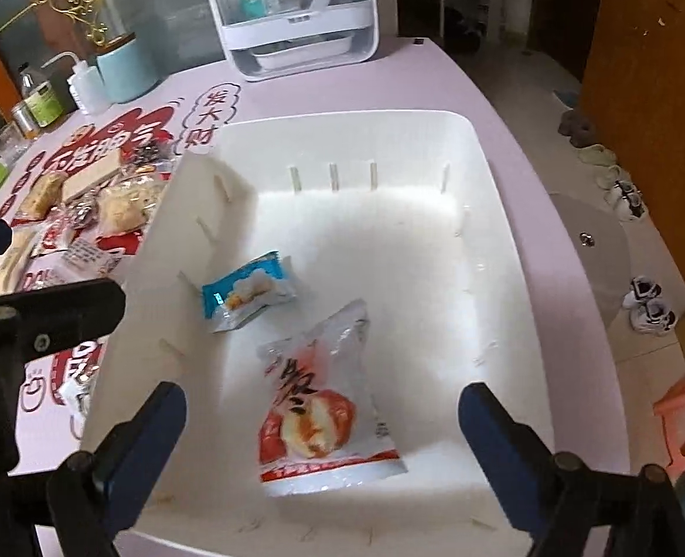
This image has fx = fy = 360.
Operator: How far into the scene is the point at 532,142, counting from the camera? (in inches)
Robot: Approx. 60 inches
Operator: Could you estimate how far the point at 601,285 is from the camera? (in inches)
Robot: Approx. 24 inches
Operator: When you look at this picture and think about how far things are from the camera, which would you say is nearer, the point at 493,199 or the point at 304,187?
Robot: The point at 493,199
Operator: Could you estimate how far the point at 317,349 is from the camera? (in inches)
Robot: Approx. 8 inches
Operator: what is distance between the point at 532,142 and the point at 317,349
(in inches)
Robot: Approx. 70 inches
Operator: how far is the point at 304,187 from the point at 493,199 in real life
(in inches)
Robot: Approx. 7 inches
